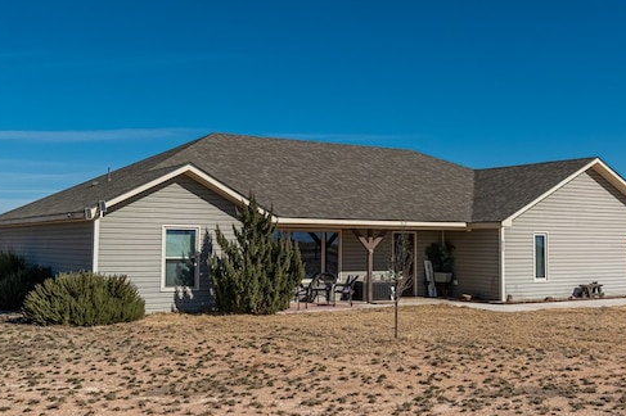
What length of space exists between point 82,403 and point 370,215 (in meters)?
12.6

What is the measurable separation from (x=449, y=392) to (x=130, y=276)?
9863 millimetres

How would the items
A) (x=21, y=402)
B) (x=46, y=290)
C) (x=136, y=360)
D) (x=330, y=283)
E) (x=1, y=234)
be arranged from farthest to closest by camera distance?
(x=1, y=234) > (x=330, y=283) > (x=46, y=290) > (x=136, y=360) > (x=21, y=402)

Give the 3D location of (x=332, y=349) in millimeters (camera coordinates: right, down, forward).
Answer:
(350, 2577, 11724)

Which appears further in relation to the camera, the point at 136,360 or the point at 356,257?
the point at 356,257

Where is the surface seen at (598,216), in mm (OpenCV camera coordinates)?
(10050, 294, 22663)

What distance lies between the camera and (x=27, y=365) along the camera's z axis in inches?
410

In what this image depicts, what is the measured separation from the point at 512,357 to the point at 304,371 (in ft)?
12.4

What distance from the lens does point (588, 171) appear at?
2237 cm

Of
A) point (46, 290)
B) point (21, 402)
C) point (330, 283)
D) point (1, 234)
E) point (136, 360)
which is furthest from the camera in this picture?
point (1, 234)

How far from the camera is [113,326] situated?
14.6 meters

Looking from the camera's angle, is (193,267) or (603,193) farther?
(603,193)

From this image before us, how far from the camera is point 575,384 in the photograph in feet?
30.3

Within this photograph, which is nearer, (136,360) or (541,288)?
(136,360)

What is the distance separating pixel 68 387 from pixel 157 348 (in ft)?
9.27

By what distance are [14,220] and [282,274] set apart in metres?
10.4

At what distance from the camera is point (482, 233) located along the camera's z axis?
21.2 metres

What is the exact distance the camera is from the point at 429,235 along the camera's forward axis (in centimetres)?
2224

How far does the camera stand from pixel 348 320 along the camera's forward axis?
625 inches

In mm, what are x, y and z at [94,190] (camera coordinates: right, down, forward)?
(-6563, -515, 19772)

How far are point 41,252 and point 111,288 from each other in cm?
622

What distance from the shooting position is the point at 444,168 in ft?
90.4

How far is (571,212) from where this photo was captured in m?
22.0
